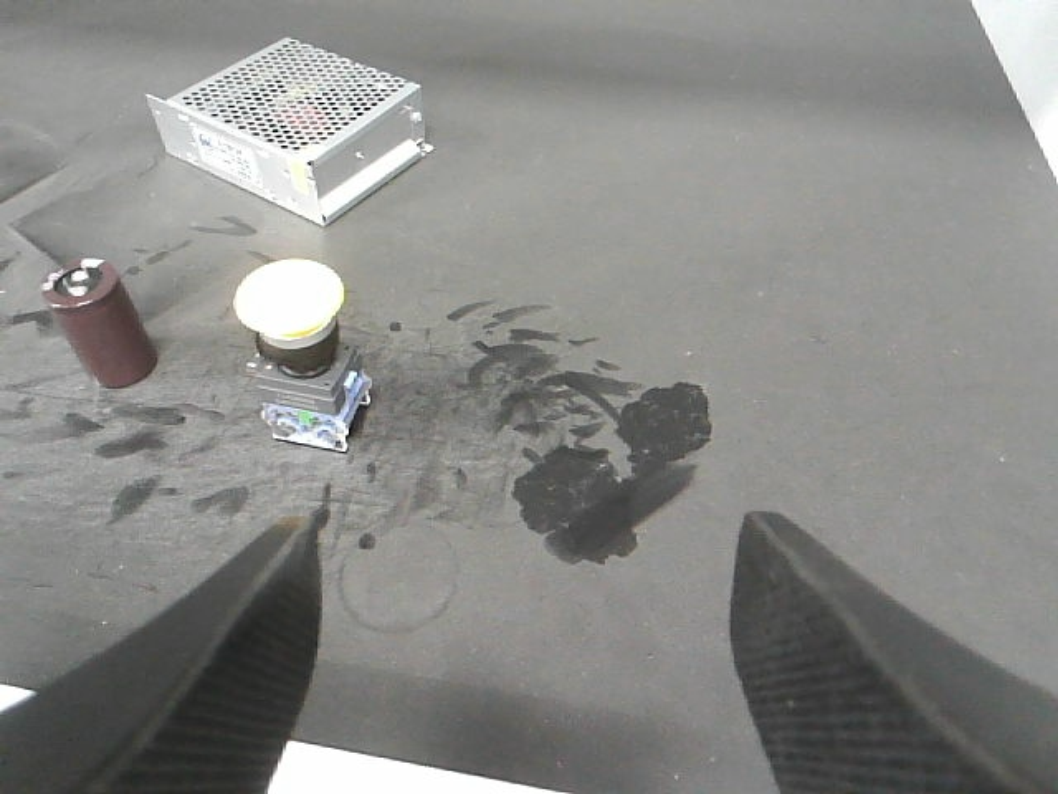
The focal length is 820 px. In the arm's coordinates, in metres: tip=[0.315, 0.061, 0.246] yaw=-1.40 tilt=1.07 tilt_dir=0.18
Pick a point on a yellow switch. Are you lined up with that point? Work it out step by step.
Yellow switch: pixel (295, 339)
Where the gripper would land if lowered vertically: below the picture
Gap right in the picture ≈ -0.083 m
Gap up in the picture ≈ 0.145 m
Picture right, in the arm's axes = (cos(yaw), sin(yaw)) = (cos(-1.40), sin(-1.40)) = (0.170, -0.985)
Picture up, in the arm's axes = (-sin(yaw), cos(yaw)) = (0.985, 0.170)
Move = gap right * picture right + gap up * picture up = -0.083 * (0.170, -0.985) + 0.145 * (0.985, 0.170) = (0.129, 0.106) m
Goal = tip + move = (0.315, 0.061) + (0.129, 0.106) = (0.444, 0.167) m
Distance to move = sqrt(0.129^2 + 0.106^2) = 0.167 m
Lined up (within 0.02 m)? 0.167 >= 0.02, so no
